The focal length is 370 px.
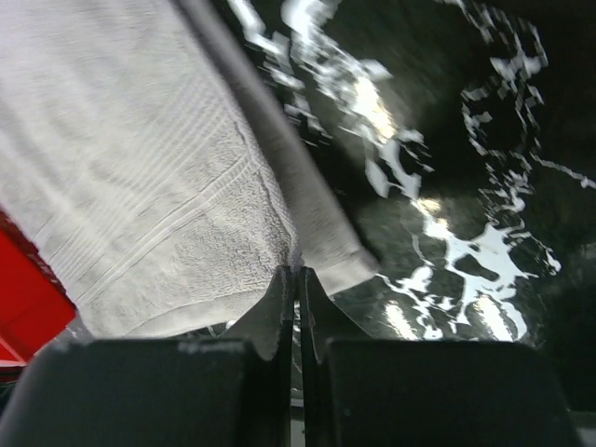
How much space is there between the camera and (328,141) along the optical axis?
0.150 meters

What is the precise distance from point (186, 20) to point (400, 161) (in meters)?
0.104

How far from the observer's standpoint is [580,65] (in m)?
0.099

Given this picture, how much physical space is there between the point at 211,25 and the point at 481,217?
13.0 centimetres

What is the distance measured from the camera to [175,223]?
0.221 meters

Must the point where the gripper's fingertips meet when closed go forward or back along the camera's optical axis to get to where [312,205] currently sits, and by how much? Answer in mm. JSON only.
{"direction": "forward", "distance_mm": 21}

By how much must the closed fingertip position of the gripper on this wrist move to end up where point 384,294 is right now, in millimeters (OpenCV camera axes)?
(44, 15, 36)

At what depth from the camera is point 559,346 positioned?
0.499ft

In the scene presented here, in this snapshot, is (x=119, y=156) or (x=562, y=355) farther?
(x=119, y=156)

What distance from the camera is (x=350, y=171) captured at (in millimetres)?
154

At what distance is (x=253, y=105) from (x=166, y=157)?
6.8cm

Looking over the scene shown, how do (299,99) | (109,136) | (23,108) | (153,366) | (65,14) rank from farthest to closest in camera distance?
(23,108)
(109,136)
(65,14)
(299,99)
(153,366)

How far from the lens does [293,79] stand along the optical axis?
142 millimetres

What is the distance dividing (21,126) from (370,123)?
0.245m

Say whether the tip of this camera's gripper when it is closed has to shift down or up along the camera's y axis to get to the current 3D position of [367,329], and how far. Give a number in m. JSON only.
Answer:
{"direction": "down", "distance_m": 0.038}

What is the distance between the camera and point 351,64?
128mm

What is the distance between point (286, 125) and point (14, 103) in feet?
0.665

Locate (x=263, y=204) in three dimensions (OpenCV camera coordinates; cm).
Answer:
(-1.9, -1.1, 17.6)

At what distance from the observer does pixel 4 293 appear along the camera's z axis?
41.7 centimetres

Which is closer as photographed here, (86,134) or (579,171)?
(579,171)

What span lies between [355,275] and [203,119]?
10.4 centimetres

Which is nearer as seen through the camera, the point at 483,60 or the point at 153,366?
the point at 153,366

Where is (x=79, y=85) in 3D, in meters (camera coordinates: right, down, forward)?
(-0.123, -0.079, 0.199)

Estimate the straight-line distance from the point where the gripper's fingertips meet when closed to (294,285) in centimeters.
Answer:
2.6

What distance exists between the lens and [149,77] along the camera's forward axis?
0.173 meters

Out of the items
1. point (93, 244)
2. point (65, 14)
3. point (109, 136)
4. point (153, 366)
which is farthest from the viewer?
point (93, 244)

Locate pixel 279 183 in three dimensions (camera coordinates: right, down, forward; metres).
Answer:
(-0.010, -0.020, 0.170)
